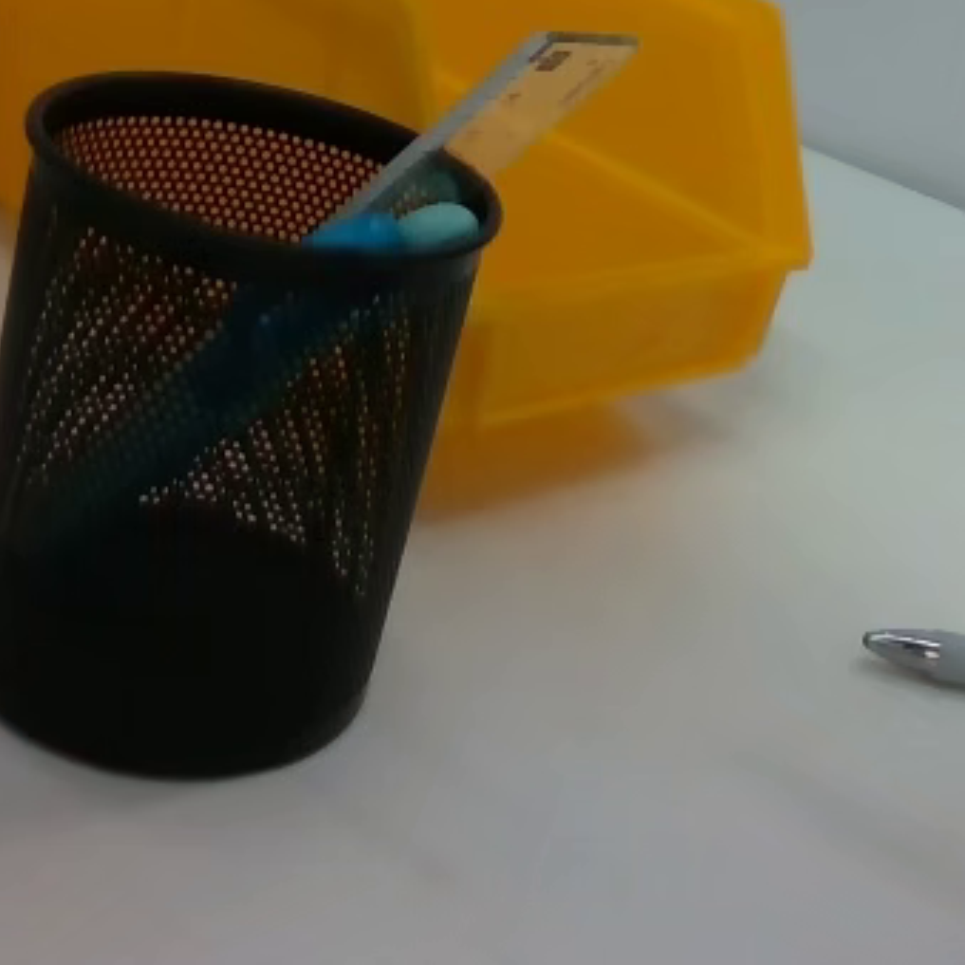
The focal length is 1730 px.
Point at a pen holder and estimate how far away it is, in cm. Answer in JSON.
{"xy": [217, 388], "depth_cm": 28.0}
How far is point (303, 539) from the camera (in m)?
0.298
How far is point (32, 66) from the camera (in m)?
0.486
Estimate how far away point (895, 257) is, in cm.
71.2
